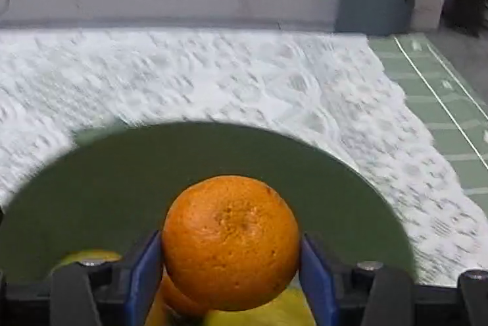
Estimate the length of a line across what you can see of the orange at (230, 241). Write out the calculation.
Physical span ≈ 4.1 cm
Edge pixels: (230, 176), (230, 310)
Span in the image = 310 − 176 = 134 px
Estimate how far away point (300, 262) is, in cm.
14.0
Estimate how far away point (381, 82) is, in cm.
52.0
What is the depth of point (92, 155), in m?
0.271
